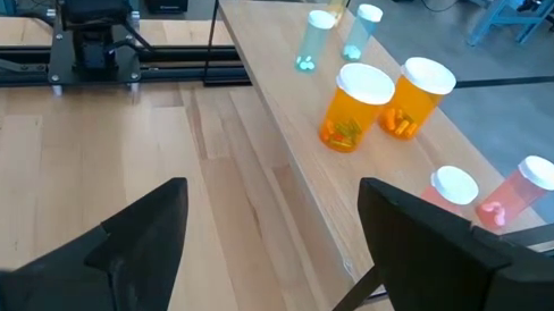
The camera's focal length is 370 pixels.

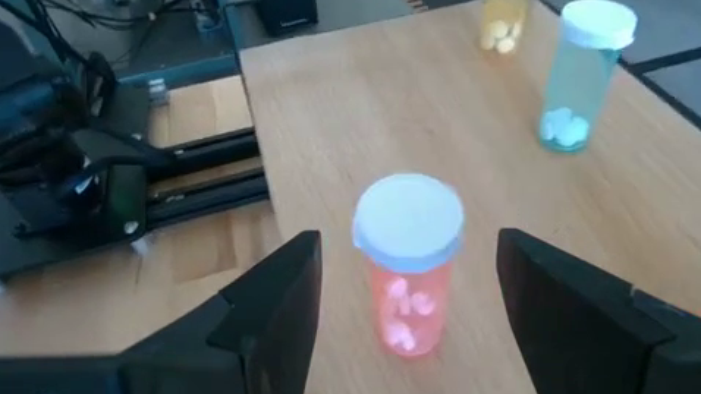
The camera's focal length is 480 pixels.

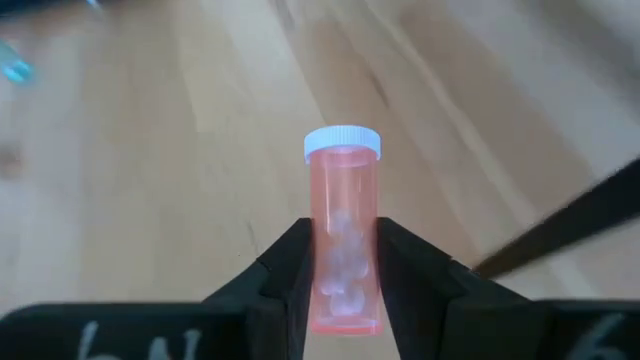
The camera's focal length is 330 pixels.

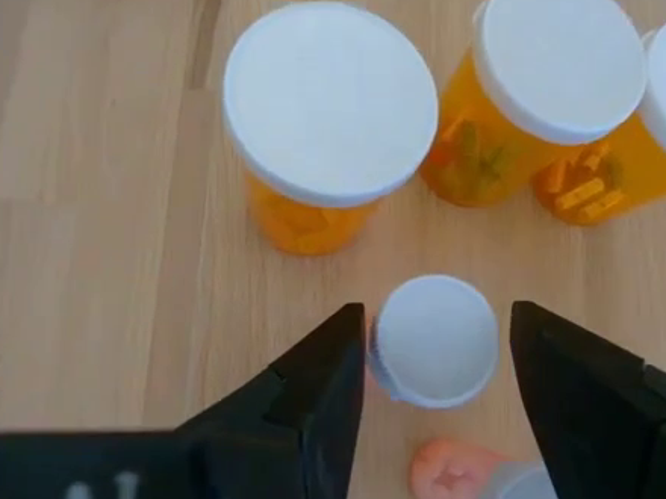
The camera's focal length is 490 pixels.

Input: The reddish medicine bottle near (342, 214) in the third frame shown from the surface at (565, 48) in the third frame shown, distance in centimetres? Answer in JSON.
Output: {"answer_cm": 25}
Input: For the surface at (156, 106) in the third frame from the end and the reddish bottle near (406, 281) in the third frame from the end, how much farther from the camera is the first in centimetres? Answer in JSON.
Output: {"answer_cm": 36}
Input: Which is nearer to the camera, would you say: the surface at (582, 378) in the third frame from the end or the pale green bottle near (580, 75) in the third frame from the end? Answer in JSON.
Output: {"answer": "surface at (582, 378) in the third frame from the end"}
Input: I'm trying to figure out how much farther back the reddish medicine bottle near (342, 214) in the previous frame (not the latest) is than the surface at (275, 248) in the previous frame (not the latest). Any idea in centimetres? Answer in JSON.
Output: {"answer_cm": 2}
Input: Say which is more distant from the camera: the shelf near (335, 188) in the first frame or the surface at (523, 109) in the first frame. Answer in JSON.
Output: {"answer": "surface at (523, 109) in the first frame"}
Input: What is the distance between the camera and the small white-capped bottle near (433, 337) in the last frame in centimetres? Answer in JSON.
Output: {"answer_cm": 10}
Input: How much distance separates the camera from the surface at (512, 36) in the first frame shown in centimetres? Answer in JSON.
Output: {"answer_cm": 346}
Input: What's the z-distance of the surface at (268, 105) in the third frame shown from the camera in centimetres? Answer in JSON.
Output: {"answer_cm": 25}
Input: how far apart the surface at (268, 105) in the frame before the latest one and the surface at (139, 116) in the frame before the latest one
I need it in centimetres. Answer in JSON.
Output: {"answer_cm": 11}
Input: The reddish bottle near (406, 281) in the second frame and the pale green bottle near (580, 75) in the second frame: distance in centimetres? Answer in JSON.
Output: {"answer_cm": 12}
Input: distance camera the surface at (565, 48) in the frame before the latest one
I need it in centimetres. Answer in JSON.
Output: {"answer_cm": 24}
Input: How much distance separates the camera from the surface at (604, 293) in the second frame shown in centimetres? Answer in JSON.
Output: {"answer_cm": 7}
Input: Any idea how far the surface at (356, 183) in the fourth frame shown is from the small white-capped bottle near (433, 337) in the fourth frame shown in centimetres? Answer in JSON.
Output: {"answer_cm": 3}
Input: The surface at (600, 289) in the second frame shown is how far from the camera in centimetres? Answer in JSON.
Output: {"answer_cm": 7}
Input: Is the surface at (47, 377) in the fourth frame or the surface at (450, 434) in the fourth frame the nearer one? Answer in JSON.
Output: {"answer": "surface at (450, 434) in the fourth frame"}
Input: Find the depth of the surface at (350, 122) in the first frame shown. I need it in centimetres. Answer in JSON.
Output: {"answer_cm": 31}
